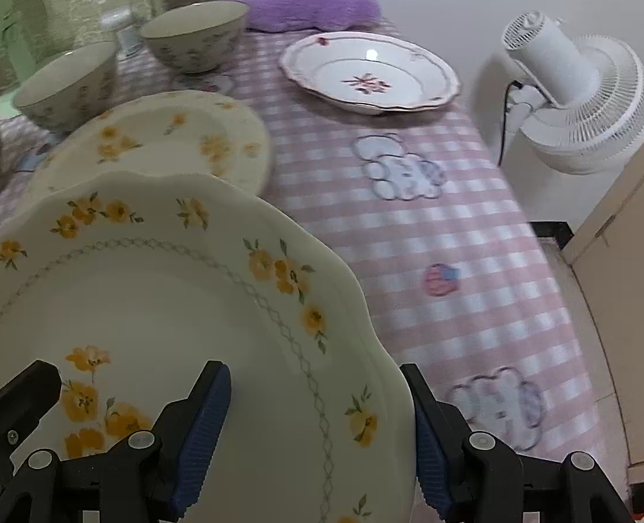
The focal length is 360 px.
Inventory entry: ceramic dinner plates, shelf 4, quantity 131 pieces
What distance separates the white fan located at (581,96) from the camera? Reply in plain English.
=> The depth is 41cm.
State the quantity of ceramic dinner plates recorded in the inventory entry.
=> The entry records 131 pieces.
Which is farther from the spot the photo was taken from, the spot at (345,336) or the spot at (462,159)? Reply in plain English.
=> The more distant is the spot at (462,159).
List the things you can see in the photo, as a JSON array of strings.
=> ["large plate with yellow flowers", "second plate with yellow flowers", "plate with a red flower design", "bowls", "checked tablecloth", "fan", "purple fuzzy item", "gripper fingers"]
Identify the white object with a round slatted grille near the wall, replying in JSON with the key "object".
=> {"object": "fan"}
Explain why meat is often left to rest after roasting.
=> Resting lets the juices settle back through the meat, so less runs out when it is carved.
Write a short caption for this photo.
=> A robot gripper is positioned at a large floral plate on a table set with other dishes.
